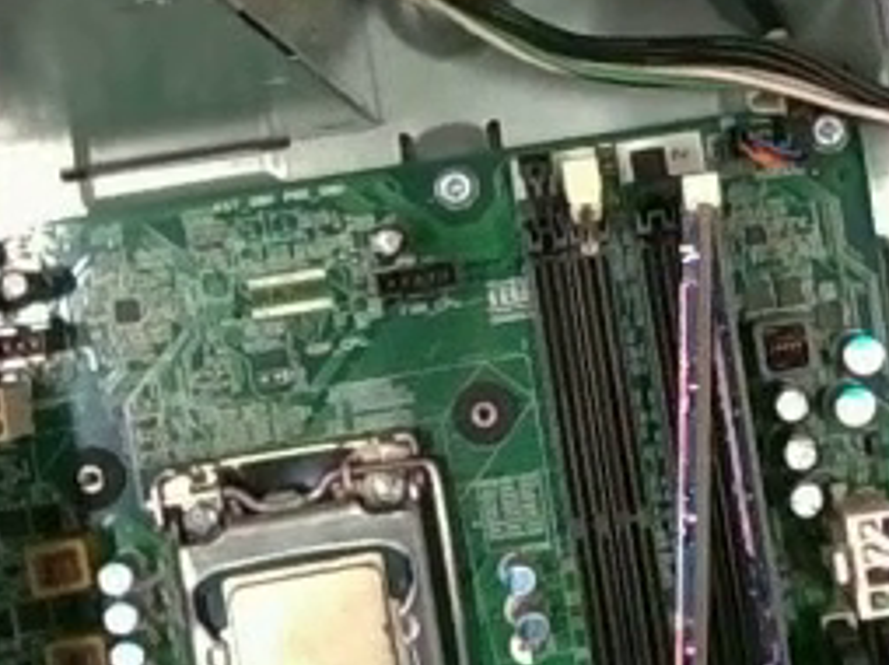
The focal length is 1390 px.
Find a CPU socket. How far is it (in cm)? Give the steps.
Location: (313, 547)
Edges: (195, 652), (445, 619)
Span in the image = √((445 − 195)² + (652 − 619)²) = 252 px
Physical span ≈ 4.6 cm
Distance from the camera = focal length × physical span / span in the image = 1390 × 4.6 / 252 = 25.4 cm
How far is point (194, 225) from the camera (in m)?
0.264
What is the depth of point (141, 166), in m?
0.267
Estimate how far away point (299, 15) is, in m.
0.192
